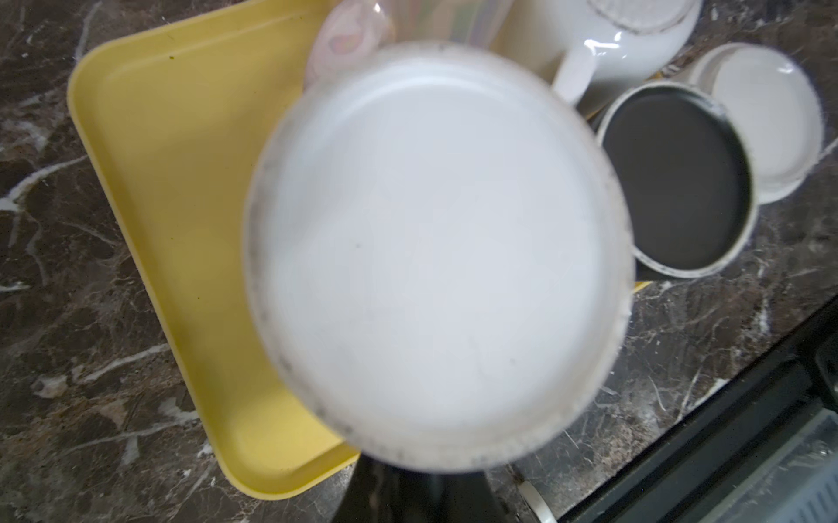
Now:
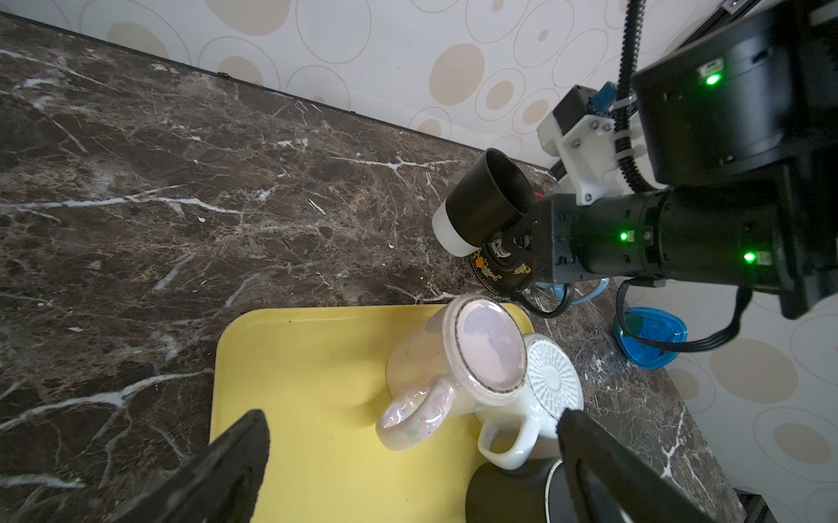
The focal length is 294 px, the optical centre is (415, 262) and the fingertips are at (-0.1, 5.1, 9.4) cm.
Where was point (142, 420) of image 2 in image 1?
[49, 219]
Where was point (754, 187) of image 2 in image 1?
out of view
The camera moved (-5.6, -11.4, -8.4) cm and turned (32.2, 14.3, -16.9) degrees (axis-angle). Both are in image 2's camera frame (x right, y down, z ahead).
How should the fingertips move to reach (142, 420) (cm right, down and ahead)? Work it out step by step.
Match in image 1: (49, 219)
Lens distortion: small
Without the rotation = (49, 219) rotated by (-32.2, -14.3, 16.9) degrees = (-178, 238)
Shift in x = -178 − 142 = -320 px
Pixels from centre = -178 − 415 = -593 px
Depth = (focal length × move right − pixels from centre × move ahead) ÷ shift = (294 × (-5.6) − (-593) × (-8.4)) ÷ (-320) = (-1646.4 − 4981.2) ÷ (-320) = -6627.6 ÷ (-320) = 20.7 cm
Right of the camera ≈ -19.4 cm
Down from the camera ≈ 10.5 cm
Offset = (right, down, depth) − fingertips = (-19.4, 10.5, 20.7) − (-0.1, 5.1, 9.4) = (-19.3, 5.4, 11.3) cm
If I closed now, would that point be between the fingertips? no
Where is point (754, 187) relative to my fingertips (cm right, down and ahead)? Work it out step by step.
Match in image 1: out of view, so can't triangulate
Estimated depth ≈ 14.8 cm
Right of the camera ≈ 17.2 cm
Down from the camera ≈ -3.6 cm
Offset = (right, down, depth) − fingertips = (17.2, -3.6, 14.8) − (-0.1, 5.1, 9.4) = (17.3, -8.7, 5.4) cm
If I closed now, would that point be between the fingertips? no
